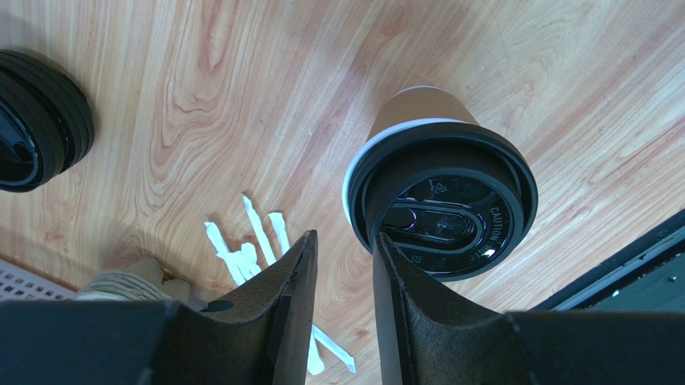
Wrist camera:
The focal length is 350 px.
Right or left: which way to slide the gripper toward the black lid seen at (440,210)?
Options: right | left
right
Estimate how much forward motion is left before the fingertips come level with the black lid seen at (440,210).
0.5 inches
